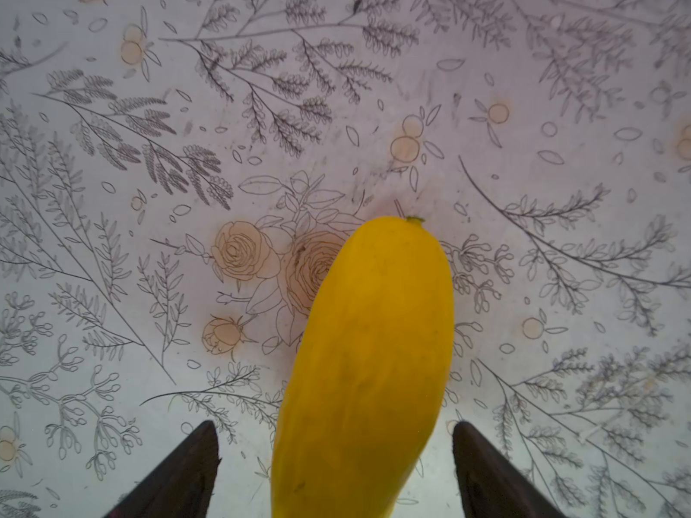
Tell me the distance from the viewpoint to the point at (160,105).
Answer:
approx. 0.139 m
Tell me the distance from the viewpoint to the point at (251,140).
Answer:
approx. 0.136 m
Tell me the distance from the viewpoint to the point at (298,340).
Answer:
approx. 0.132 m
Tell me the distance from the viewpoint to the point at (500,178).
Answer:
approx. 0.131 m
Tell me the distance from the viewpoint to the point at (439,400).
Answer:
approx. 0.096 m
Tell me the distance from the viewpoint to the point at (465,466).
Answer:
approx. 0.090 m
